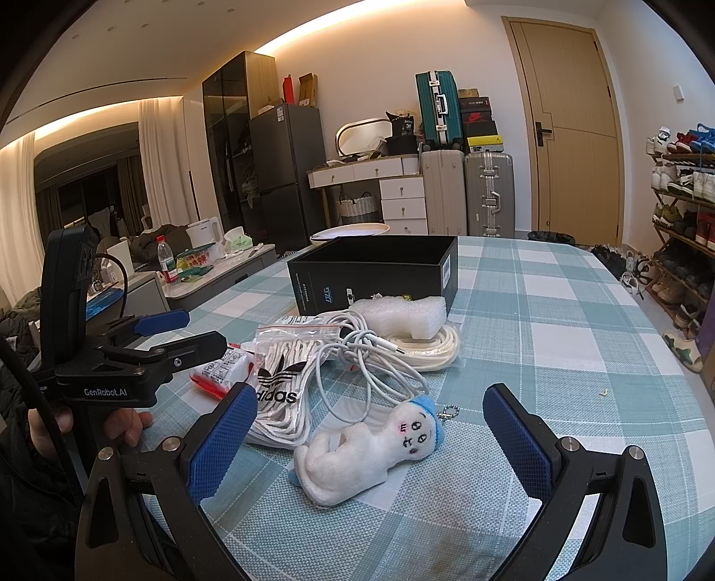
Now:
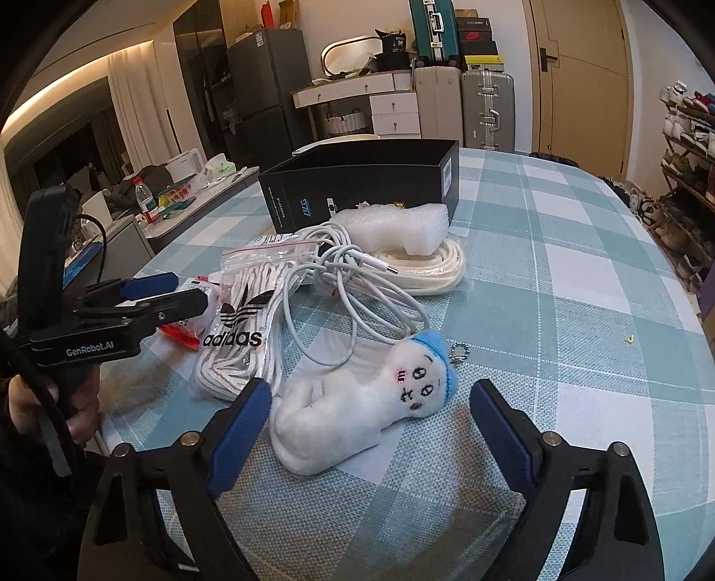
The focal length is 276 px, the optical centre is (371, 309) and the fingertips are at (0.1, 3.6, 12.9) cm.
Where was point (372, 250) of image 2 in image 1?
[384, 335]
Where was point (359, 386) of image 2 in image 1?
[372, 436]
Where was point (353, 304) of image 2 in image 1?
[370, 376]
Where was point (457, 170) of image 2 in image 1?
[456, 263]
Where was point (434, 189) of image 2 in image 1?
[435, 284]
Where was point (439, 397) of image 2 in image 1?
[431, 444]
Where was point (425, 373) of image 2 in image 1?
[420, 426]
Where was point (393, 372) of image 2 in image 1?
[396, 425]
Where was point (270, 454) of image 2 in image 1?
[296, 488]
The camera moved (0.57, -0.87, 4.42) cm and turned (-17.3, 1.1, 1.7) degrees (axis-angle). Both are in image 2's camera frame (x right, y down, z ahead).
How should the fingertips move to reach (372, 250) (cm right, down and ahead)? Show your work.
In image 1: (384, 335)
Lens distortion: small
Corrected for the turn = (384, 335) rotated by (17.3, -1.1, -1.7) degrees = (378, 250)
Disparity in x = 378 − 372 = 6 px, too small to triangulate
Depth ≈ 19.3 cm
Right of the camera = (x − centre x) × depth ÷ focal length = (372 − 371) × 19.3 ÷ 276 = 0.1 cm
Down from the camera = (y − centre y) × depth ÷ focal length = (250 − 309) × 19.3 ÷ 276 = -4.1 cm
From the fingertips = (right, down, depth) − fingertips = (0.1, -4.1, 19.3) − (0.1, 3.6, 12.9) = (0.0, -7.7, 6.4) cm
Would the fingertips close on that exact spot? no
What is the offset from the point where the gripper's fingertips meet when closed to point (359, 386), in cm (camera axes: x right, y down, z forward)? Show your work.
In image 1: (372, 436)
Lens distortion: too large to triangulate
Depth ≈ 11.1 cm
Right of the camera = (x − centre x) × depth ÷ focal length = (359 − 371) × 11.1 ÷ 276 = -0.5 cm
Down from the camera = (y − centre y) × depth ÷ focal length = (386 − 309) × 11.1 ÷ 276 = 3.1 cm
From the fingertips = (right, down, depth) − fingertips = (-0.5, 3.1, 11.1) − (0.1, 3.6, 12.9) = (-0.6, -0.5, -1.8) cm
Would the fingertips close on that exact spot? yes
